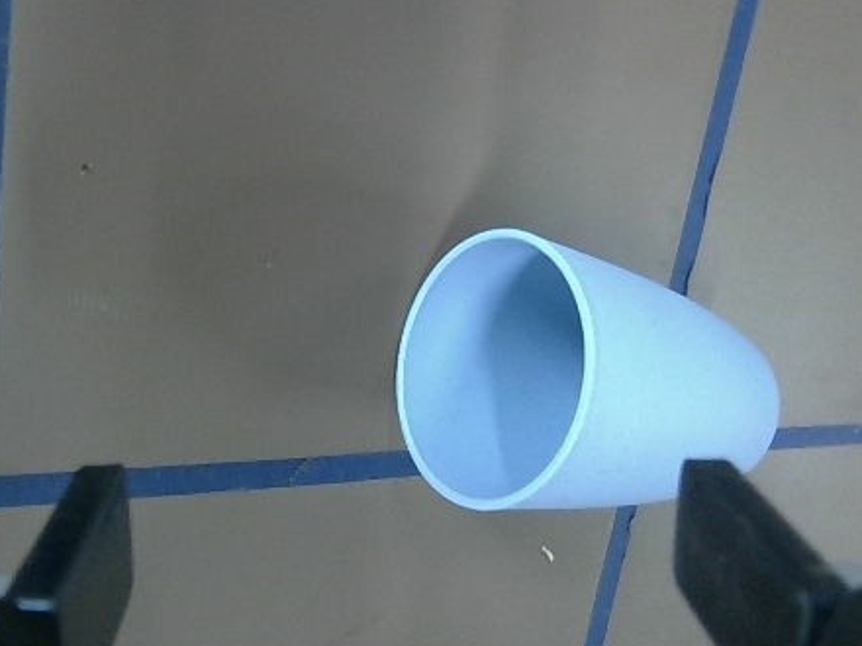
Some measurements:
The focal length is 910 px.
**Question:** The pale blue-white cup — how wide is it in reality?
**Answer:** 2.7 inches

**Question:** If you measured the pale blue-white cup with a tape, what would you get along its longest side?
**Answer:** 4.4 inches

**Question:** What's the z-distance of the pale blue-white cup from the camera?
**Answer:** 11.7 inches

